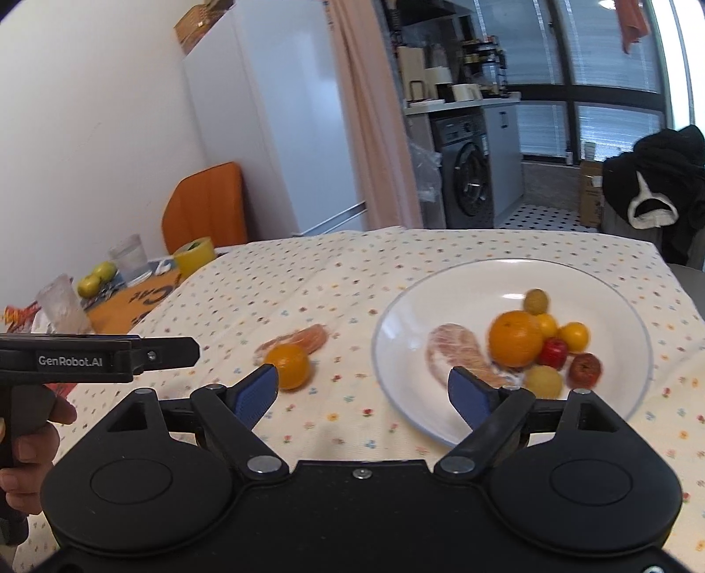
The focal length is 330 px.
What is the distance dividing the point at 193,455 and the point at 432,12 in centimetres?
243.7

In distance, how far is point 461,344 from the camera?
23.4 centimetres

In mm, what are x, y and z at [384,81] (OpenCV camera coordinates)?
(86, -794, 1062)

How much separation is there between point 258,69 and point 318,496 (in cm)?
107.7

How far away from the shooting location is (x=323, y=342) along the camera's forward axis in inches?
11.87

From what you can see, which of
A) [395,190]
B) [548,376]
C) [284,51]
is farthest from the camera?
[395,190]

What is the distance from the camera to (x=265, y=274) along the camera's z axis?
47.2 centimetres

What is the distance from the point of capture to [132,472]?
44 millimetres

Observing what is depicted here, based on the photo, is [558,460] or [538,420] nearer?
[558,460]

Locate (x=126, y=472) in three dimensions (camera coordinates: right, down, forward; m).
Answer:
(-0.045, 0.035, 0.043)

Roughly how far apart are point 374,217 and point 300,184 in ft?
1.175

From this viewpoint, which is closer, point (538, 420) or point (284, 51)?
point (538, 420)

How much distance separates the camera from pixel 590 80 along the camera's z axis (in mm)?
1595

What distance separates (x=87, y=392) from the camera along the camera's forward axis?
0.296 m

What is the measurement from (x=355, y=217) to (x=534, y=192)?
1884mm

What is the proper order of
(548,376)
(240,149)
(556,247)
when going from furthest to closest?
1. (240,149)
2. (556,247)
3. (548,376)

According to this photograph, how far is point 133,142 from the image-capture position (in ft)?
3.234

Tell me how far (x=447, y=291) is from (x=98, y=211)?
132.2cm

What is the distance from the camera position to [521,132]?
2.243 metres

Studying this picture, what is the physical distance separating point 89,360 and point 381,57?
1303 mm

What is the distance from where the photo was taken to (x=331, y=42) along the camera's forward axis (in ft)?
3.084

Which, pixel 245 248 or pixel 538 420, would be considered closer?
pixel 538 420

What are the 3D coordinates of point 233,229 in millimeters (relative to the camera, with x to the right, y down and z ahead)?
(-429, -207, 1031)
